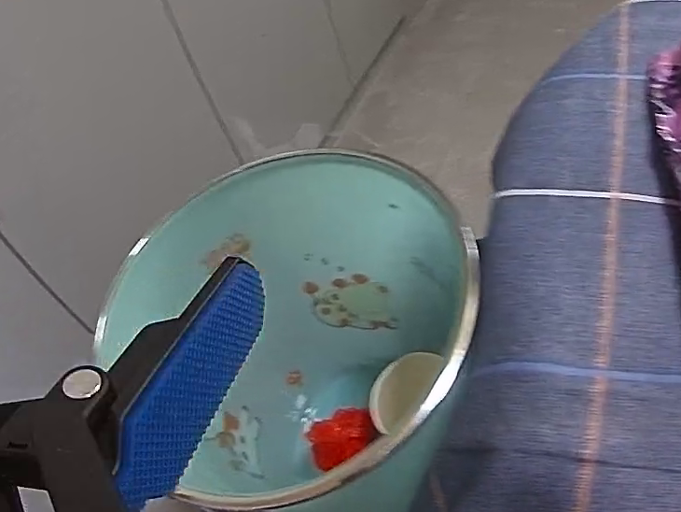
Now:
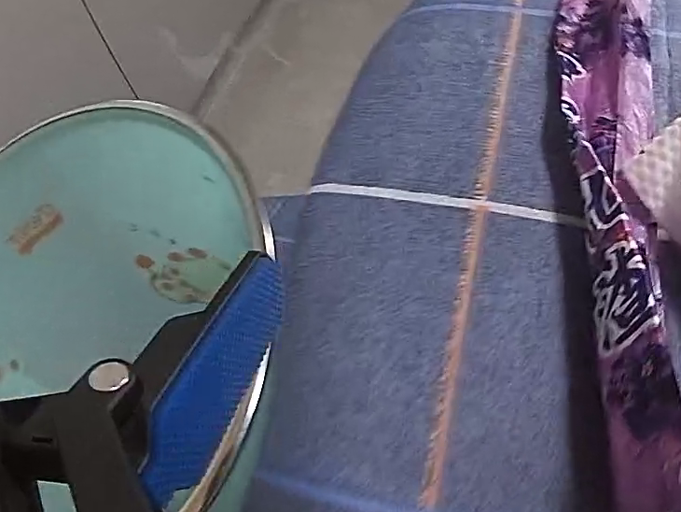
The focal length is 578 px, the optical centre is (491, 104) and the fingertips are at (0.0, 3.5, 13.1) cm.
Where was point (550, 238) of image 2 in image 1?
[660, 212]
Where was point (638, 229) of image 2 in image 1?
out of view
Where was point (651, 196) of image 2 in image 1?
out of view
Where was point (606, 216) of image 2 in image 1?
out of view
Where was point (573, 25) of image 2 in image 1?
[661, 84]
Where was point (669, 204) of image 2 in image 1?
out of view
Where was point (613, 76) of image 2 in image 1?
out of view
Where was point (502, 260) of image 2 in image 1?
[632, 225]
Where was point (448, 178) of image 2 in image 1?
[592, 181]
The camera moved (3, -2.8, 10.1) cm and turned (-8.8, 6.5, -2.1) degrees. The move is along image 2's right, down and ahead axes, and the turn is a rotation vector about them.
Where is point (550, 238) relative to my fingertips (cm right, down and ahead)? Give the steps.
In image 1: (660, 212)
Lens distortion: small
Corrected for the turn = (660, 212) rotated by (8.8, -6.5, 2.1) degrees = (586, 125)
Shift in y = 125 - 238 = -113 px
Pixels from centre = 125 - 104 = 21 px
Depth = (focal length * move down - pixels from centre * move ahead) / shift = (578 * (-2.8) - 21 * 10.1) / (-113) = (-1618.4 - 212.1) / (-113) = -1830.5 / (-113) = 16.2 cm
Right of the camera = (x - centre x) * depth / focal length = (550 - 491) * 16.2 / 578 = 1.7 cm
Down from the camera = (y - centre y) * depth / focal length = (238 - 104) * 16.2 / 578 = 3.8 cm
From the fingertips = (right, down, depth) - fingertips = (1.7, 3.8, 16.2) - (0.0, 3.5, 13.1) = (1.7, 0.3, 3.1) cm
Between the fingers? no
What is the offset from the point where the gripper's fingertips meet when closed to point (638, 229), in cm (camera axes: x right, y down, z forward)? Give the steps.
In image 1: out of view, so can't triangulate
Estimated depth: about 15.1 cm
Right of the camera: about 4.0 cm
Down from the camera: about 3.4 cm
From the fingertips = (right, down, depth) - fingertips = (4.0, 3.4, 15.1) - (0.0, 3.5, 13.1) = (4.0, -0.1, 2.0) cm
Between the fingers? no
